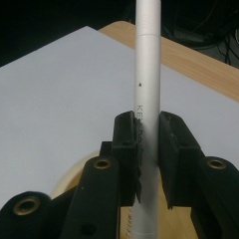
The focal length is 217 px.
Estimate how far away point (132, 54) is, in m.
0.392
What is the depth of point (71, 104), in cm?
31.8
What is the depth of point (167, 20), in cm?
143.8
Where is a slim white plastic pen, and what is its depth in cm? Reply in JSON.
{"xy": [147, 80], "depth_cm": 9.7}
